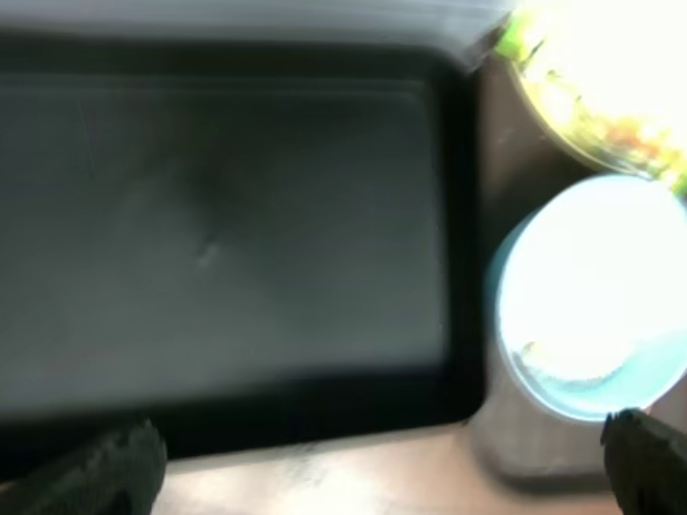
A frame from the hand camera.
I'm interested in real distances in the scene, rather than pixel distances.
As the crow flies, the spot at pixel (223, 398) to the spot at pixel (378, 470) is 96 mm.
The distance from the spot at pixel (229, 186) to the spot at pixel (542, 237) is 172 mm.
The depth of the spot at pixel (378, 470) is 280 mm.
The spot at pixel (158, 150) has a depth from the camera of 253 mm.
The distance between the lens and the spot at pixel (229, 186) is 259 mm.
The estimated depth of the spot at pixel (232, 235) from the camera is 259 mm.
